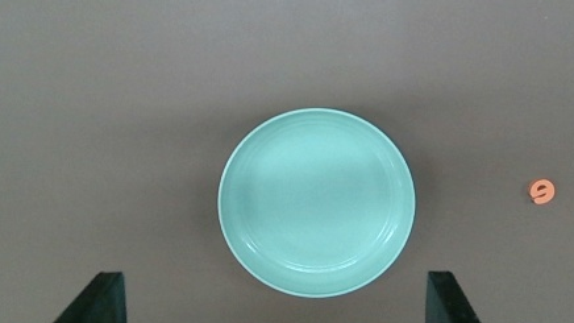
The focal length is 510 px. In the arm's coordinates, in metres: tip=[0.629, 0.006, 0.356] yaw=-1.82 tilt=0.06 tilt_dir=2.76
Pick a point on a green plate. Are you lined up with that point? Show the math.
Green plate: pixel (315, 197)
Spot straight below the gripper: (302, 98)
Gap right in the picture ≈ 0.011 m
Gap up in the picture ≈ -0.101 m
Picture right, in the arm's axes = (cos(yaw), sin(yaw)) = (cos(-1.82), sin(-1.82)) = (-0.247, -0.969)
Picture up, in the arm's axes = (-sin(yaw), cos(yaw)) = (0.969, -0.247)
Move = gap right · picture right + gap up · picture up = 0.011 · (-0.247, -0.969) + (-0.101) · (0.969, -0.247) = (-0.101, 0.014) m
Target = tip + move = (0.629, 0.006) + (-0.101, 0.014) = (0.528, 0.020) m
Distance to move = √((-0.101)² + 0.014²) = 0.102 m
Lined up (within 0.02 m)? 0.102 ≥ 0.02, so no
